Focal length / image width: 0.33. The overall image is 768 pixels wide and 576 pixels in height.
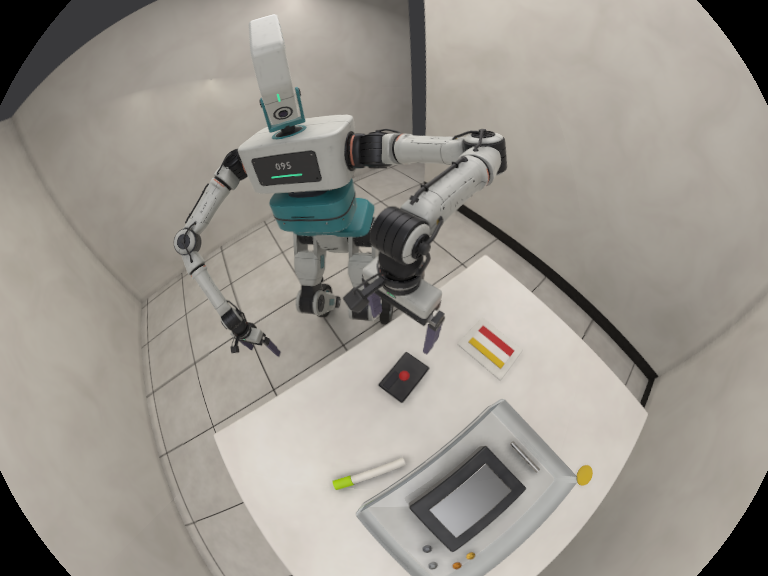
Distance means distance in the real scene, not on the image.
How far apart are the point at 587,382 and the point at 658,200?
106.1 centimetres

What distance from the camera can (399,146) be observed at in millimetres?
541

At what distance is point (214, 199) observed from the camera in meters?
0.661

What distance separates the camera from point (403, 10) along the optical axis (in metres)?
1.395

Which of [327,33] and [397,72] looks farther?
[397,72]

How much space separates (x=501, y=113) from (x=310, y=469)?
1.944 m

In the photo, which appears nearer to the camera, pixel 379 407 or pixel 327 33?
pixel 379 407

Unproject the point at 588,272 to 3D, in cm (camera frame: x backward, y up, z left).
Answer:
(-131.2, 10.2, -134.7)

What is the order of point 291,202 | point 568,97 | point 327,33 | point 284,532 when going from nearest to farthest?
1. point 284,532
2. point 291,202
3. point 568,97
4. point 327,33

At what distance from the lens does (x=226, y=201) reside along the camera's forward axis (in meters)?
1.880

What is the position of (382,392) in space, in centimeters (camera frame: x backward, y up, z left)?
(-61.3, -26.5, 0.4)

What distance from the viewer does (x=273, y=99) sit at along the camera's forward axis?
41.7cm

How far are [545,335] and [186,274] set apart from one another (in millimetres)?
2711

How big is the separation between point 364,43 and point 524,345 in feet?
8.450

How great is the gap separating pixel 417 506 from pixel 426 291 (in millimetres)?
452

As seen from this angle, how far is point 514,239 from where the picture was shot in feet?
5.797

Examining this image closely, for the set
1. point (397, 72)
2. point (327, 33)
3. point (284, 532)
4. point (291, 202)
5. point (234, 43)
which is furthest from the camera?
point (397, 72)

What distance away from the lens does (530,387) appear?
57.9 cm

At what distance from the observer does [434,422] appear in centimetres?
55.8

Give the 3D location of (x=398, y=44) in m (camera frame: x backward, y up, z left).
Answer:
(-1.686, 2.361, -0.141)

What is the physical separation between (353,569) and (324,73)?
9.245ft

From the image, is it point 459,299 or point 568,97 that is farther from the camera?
point 568,97

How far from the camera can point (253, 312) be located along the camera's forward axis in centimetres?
164.5
